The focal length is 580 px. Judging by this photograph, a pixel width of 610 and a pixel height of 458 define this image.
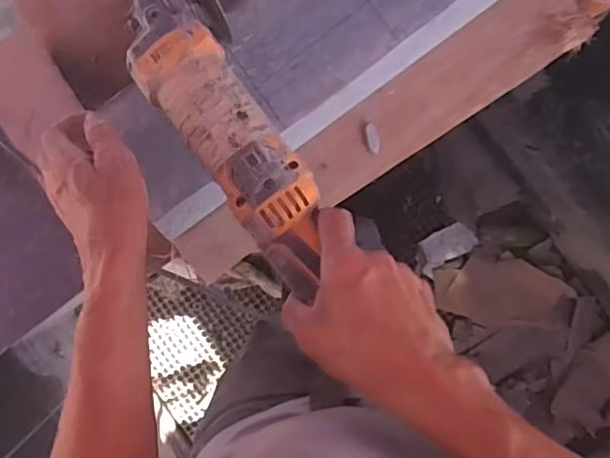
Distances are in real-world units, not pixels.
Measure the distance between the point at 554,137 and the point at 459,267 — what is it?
1.880 ft

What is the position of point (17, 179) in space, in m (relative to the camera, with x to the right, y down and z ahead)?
(-0.297, -0.051, 0.564)

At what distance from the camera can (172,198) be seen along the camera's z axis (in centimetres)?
53.8

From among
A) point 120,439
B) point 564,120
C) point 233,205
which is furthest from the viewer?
point 564,120

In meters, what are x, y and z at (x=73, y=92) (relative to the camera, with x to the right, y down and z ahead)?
(-0.232, -0.137, 0.549)

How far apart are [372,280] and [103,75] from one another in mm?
338

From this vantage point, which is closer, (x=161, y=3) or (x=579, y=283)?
(x=161, y=3)

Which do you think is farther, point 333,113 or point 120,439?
point 333,113

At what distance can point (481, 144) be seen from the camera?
1671mm

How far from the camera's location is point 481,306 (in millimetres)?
1797

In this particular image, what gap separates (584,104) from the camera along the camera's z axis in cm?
111.7

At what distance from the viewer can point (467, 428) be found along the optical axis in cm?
34.2

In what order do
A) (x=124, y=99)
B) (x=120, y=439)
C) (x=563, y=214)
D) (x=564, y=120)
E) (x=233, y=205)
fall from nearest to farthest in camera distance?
(x=120, y=439) → (x=233, y=205) → (x=124, y=99) → (x=564, y=120) → (x=563, y=214)

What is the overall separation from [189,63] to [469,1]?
27.2 centimetres

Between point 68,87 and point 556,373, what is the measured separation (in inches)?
65.32

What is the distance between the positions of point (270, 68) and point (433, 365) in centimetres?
30.5

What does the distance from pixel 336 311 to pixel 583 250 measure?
147.6cm

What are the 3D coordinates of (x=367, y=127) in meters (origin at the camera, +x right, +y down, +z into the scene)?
(0.057, -0.097, 0.557)

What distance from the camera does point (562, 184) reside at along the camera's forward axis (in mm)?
1494

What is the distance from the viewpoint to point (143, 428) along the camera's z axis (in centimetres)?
38.8

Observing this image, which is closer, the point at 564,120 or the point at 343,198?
the point at 343,198

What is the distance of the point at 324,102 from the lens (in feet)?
1.758

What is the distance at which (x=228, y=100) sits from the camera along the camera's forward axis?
432mm
